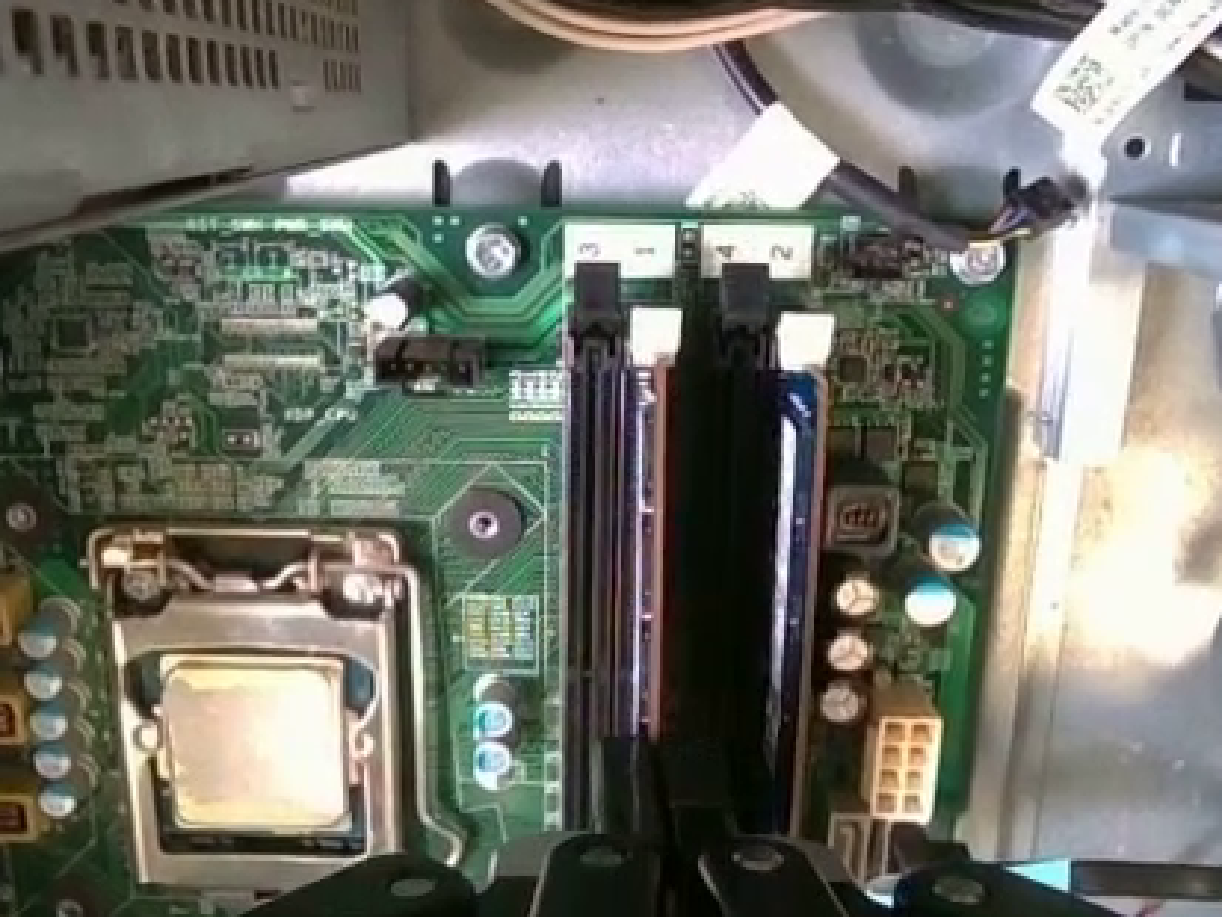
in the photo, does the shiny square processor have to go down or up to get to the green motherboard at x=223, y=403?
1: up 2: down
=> 1
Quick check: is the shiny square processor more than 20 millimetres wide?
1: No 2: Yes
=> 2
